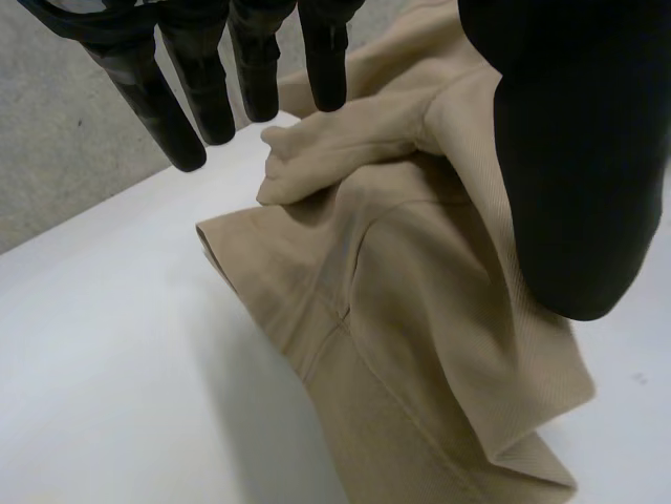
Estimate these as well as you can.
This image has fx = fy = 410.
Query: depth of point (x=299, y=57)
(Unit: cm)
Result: 66.3
